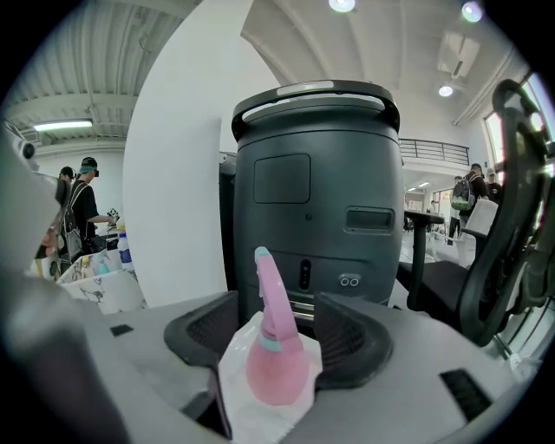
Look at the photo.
For the spot at pixel (245, 298) versus the spot at pixel (382, 171), closer to the camera is the spot at pixel (382, 171).
The distance between the lens and the dark grey machine cabinet near (316, 199) is 0.295 m.
The camera sees the spot at pixel (238, 149) at a depth of 0.388 m.
Straight-line distance, the spot at pixel (163, 211) to the dark grey machine cabinet near (316, 199): 0.346 m.
In camera coordinates, the spot at pixel (163, 211) has a depth of 0.232 m.
The camera sees the spot at pixel (339, 244) at a depth of 0.289 m.
